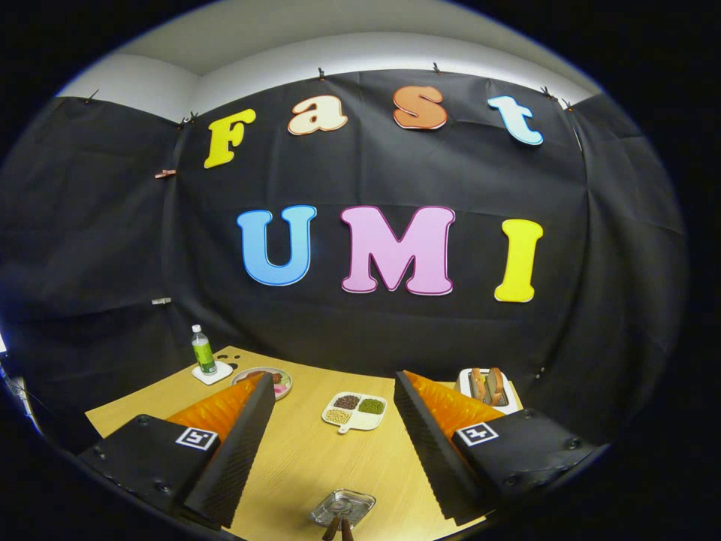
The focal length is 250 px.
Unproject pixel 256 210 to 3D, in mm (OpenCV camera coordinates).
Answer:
(-367, -251, 804)

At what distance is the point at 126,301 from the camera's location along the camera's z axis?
719 mm

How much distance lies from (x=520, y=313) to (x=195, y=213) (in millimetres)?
1333

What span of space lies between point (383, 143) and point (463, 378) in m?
0.769

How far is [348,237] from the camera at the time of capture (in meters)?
0.753

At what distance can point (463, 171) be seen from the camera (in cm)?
64.5

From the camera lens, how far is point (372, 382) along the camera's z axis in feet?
2.352

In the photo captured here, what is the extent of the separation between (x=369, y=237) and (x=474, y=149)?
0.477 metres

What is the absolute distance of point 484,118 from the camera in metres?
0.586

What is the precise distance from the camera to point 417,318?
29.73 inches

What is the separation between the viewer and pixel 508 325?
0.695 meters

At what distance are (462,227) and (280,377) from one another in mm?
784

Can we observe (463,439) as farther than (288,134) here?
No

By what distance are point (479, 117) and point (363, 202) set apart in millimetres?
544

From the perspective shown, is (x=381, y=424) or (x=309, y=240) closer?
(x=381, y=424)

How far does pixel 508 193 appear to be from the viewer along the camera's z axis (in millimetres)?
627

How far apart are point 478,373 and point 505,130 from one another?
828 millimetres

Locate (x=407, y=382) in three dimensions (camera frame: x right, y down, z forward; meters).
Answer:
(0.029, 0.074, 0.129)

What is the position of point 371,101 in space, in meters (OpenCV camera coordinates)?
(0.057, -0.663, 0.652)

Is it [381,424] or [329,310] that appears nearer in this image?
[381,424]

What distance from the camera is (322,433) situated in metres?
0.465

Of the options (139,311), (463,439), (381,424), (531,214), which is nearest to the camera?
(463,439)

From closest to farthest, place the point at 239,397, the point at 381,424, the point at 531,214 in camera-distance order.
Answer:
the point at 239,397 < the point at 381,424 < the point at 531,214
